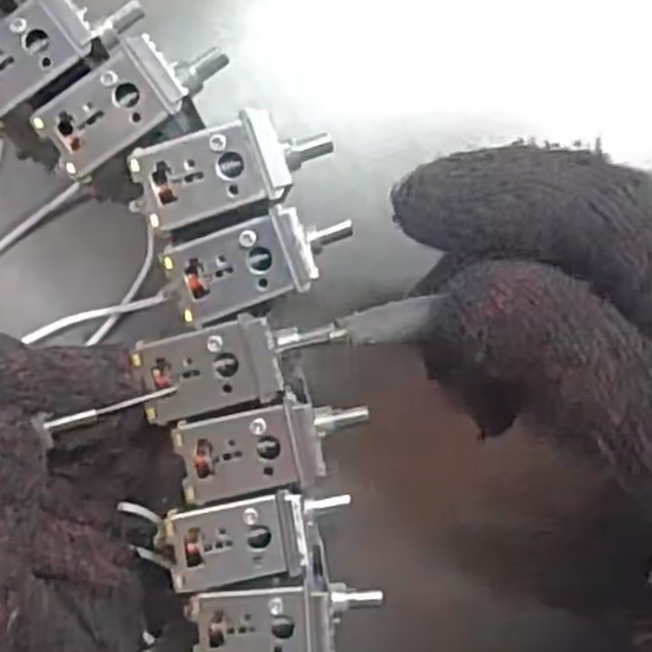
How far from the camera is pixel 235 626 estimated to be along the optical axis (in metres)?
0.236

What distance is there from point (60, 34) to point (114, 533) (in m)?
0.145

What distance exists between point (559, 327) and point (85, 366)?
0.117 metres

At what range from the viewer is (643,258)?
20.2cm

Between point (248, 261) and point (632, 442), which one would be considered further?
point (248, 261)

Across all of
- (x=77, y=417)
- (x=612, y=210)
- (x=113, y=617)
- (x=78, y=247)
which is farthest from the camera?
(x=78, y=247)

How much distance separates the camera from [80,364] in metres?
0.218

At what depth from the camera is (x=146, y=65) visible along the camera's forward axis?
222 mm

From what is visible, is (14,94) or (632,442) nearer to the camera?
(632,442)

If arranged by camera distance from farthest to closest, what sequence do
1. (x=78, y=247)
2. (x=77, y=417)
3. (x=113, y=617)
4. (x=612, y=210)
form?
(x=78, y=247) → (x=113, y=617) → (x=77, y=417) → (x=612, y=210)

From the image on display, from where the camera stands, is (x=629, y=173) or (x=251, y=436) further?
(x=251, y=436)

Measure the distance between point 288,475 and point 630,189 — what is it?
0.113m

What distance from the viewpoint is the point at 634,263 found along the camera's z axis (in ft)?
0.666

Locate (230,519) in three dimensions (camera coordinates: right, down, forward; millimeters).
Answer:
(-26, 53, 236)

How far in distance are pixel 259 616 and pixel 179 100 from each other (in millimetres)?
140

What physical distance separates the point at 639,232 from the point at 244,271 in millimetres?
99

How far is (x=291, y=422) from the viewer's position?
0.764 feet

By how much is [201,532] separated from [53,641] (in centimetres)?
4.5

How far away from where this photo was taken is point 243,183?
0.222 metres

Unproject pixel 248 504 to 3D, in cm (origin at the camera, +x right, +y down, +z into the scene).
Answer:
(-2.1, 4.9, 23.6)

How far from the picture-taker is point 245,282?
0.757 ft

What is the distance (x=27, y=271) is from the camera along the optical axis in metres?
0.295

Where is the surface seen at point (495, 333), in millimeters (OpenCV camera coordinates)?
(40, 2, 207)
